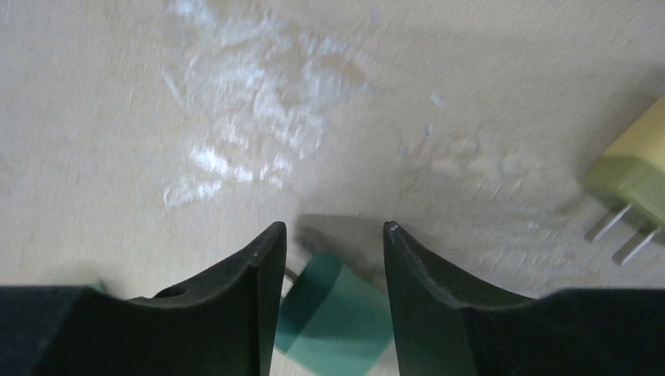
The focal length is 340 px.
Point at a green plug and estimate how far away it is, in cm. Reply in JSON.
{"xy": [337, 321], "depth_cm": 13.2}
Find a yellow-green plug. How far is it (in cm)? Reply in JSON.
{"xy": [635, 168], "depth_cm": 11.1}
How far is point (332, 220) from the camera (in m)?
0.157
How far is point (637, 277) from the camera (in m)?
0.137
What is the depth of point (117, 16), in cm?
16.4
